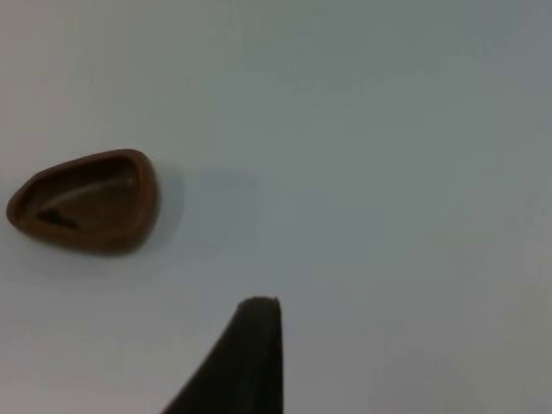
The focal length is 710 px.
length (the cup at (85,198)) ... 9.7 cm
